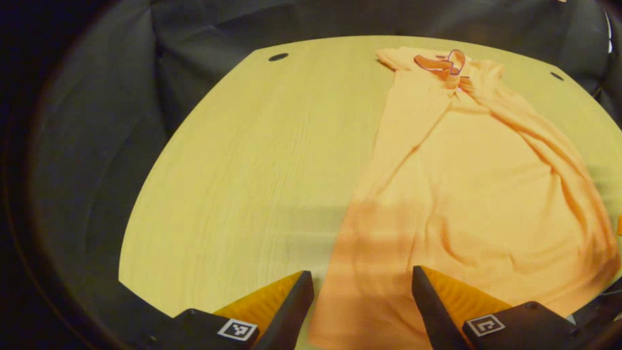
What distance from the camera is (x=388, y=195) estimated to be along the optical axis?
0.194 metres

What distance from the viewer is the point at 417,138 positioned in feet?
0.723

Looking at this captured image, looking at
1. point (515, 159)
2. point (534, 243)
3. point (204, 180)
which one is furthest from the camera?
point (204, 180)

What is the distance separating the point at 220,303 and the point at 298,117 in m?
0.280

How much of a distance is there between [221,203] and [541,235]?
351 mm

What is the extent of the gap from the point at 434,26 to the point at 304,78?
0.507 meters

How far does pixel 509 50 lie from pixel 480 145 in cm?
69.5

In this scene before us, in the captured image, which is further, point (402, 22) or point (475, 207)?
point (402, 22)

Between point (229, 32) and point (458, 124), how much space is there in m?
0.793

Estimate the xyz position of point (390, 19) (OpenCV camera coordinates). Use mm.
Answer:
(208, -551, 478)

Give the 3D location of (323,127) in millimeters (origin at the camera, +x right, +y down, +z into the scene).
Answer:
(15, -70, 279)

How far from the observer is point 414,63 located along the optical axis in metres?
0.322

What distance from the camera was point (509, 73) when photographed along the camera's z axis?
0.298 meters

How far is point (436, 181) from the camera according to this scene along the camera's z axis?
0.187m

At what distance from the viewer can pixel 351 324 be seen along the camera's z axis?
0.432 feet

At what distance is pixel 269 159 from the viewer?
264 millimetres

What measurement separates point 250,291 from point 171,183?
0.732 feet

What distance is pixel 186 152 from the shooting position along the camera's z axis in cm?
32.3

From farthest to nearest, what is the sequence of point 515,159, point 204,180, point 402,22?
point 402,22 > point 204,180 > point 515,159

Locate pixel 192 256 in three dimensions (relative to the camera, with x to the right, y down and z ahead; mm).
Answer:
(-138, 100, 204)

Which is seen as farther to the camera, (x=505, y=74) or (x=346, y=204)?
(x=505, y=74)

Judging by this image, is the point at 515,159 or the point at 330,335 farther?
the point at 515,159

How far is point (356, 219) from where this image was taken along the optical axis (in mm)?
189
